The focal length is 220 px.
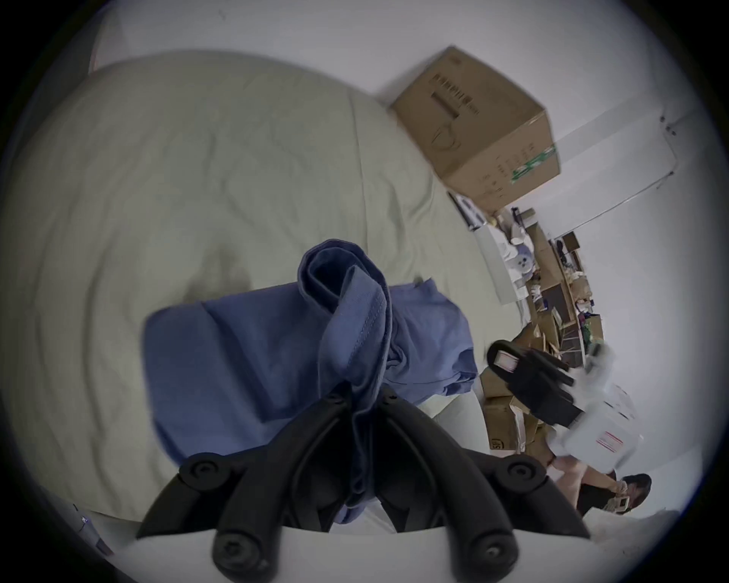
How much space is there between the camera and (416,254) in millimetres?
393

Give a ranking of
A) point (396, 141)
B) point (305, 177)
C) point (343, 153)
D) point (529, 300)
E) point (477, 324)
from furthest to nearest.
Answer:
point (529, 300), point (396, 141), point (477, 324), point (343, 153), point (305, 177)

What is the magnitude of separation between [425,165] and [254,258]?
0.68 meters

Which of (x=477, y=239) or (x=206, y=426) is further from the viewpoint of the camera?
(x=477, y=239)

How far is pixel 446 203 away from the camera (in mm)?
607

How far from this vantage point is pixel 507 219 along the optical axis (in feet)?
3.33

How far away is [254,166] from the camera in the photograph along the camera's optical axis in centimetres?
24.6

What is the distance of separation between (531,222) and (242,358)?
2.92 meters

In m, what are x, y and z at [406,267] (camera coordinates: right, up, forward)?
(0.069, 0.042, 0.358)

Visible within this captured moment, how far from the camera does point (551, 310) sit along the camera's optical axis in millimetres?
1336

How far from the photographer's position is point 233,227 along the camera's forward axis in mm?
206

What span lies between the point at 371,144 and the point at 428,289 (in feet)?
1.32

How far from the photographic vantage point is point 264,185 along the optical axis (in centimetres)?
24.6

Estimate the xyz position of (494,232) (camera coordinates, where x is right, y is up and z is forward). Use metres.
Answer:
(0.452, 0.210, 0.649)

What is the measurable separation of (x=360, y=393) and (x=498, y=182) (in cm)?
98.4

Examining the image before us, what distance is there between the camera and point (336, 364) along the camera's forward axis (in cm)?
10.0

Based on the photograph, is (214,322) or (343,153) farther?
(343,153)

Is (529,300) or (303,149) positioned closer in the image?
(303,149)

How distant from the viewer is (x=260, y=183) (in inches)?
9.60

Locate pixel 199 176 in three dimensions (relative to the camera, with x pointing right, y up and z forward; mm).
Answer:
(-208, 146, 192)

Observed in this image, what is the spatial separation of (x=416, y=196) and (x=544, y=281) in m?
1.45

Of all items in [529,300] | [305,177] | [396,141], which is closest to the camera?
[305,177]

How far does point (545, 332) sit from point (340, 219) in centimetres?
178.7
